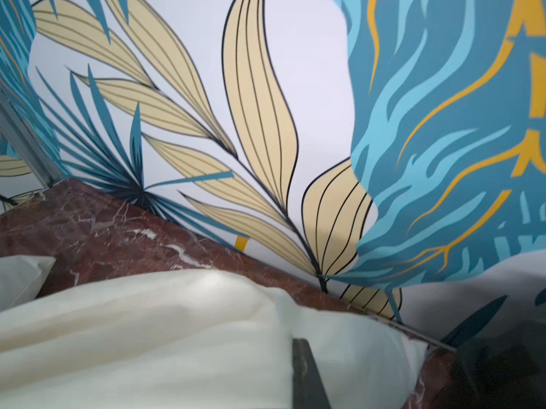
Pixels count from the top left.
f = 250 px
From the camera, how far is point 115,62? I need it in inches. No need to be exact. 13 in
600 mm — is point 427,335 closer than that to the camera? yes
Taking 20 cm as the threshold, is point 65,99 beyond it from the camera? yes
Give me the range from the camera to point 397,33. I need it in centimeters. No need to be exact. 18 cm
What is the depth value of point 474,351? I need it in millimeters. 192 mm
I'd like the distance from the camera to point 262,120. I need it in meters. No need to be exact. 0.28 m
